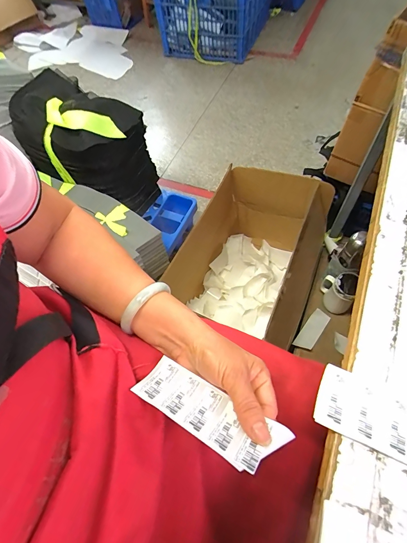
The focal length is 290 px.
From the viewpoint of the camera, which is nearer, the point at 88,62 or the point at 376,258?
the point at 376,258

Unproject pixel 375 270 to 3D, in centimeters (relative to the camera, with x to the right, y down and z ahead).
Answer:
(19.2, -0.2, 32.8)

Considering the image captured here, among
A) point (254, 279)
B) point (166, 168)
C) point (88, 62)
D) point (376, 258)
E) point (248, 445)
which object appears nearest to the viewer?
point (248, 445)

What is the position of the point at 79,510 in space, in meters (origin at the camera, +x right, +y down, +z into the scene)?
(-0.086, 0.166, 0.203)

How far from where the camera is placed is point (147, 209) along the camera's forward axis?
119.7 cm

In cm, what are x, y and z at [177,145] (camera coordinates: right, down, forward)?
(-14.6, -69.3, 161.7)

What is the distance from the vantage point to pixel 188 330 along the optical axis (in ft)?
0.978

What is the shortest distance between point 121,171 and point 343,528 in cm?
99.9

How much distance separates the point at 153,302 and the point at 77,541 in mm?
191

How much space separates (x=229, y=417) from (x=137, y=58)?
2.416m

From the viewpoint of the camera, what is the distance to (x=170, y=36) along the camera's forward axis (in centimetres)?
188.0

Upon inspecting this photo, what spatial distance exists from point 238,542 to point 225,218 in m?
0.953

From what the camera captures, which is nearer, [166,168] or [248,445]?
[248,445]

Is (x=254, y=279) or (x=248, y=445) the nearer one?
(x=248, y=445)

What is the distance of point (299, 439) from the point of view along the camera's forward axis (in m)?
0.331

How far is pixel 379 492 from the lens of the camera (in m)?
0.231

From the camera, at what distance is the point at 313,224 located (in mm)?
1004

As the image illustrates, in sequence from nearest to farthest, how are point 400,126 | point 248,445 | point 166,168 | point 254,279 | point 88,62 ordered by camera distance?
point 248,445 < point 400,126 < point 254,279 < point 166,168 < point 88,62

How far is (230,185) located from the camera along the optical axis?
1.018 metres

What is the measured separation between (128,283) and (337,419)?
0.796ft

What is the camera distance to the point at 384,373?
273 mm

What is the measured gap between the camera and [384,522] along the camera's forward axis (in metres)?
0.222

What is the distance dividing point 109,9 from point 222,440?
2.718 m
